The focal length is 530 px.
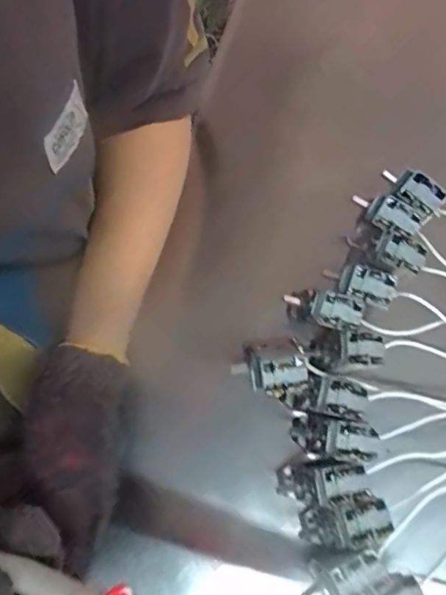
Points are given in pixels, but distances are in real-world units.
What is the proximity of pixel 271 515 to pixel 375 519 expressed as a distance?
0.277 feet

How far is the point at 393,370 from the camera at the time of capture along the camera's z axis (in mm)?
390

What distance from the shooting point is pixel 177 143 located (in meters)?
0.409

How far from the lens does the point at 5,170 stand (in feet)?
0.774

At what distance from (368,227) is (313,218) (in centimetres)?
5.1

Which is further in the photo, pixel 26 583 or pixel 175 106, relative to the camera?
pixel 175 106

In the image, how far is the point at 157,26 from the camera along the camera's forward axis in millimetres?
311

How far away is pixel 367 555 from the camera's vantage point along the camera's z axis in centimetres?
30.2

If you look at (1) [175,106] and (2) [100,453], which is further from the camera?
(1) [175,106]

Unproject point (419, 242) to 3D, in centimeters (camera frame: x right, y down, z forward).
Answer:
(13.8, -3.9, 36.9)

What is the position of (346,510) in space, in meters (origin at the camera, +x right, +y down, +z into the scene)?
(0.073, 0.125, 0.311)

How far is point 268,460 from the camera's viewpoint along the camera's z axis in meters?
0.385

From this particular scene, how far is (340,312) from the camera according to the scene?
0.356 meters

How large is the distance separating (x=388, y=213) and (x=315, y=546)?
0.775 feet

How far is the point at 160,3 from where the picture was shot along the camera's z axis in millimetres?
302

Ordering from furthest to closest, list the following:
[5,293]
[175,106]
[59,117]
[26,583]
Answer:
[175,106], [5,293], [59,117], [26,583]

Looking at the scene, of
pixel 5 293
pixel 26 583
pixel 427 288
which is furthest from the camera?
pixel 427 288

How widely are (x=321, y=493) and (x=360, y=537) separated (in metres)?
0.032

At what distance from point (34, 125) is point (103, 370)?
157 millimetres

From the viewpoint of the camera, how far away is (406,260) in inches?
14.33

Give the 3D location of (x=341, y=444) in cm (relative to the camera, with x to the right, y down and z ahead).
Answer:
(7.3, 9.1, 32.5)

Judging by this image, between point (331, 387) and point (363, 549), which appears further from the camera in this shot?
point (331, 387)

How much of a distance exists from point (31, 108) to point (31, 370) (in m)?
0.170
